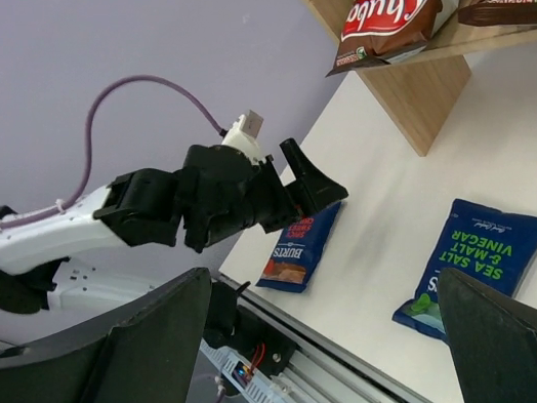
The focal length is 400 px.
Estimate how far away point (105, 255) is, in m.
0.82
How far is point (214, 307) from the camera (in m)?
0.62
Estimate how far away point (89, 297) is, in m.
0.56
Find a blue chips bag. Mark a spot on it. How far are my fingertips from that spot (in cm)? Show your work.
Where the fingertips would meet: at (322, 275), depth ≈ 14.9 cm
Blue chips bag: at (488, 243), depth ≈ 50.1 cm
Forward = object depth − fingertip depth = 50.1 − 14.9 = 35.2 cm
Right of the fingertips ≈ 20.4 cm
Down from the fingertips ≈ 0.7 cm
Total distance = √(forward² + right² + down²) = √(35.2² + 20.4² + 0.7²) = 40.7 cm
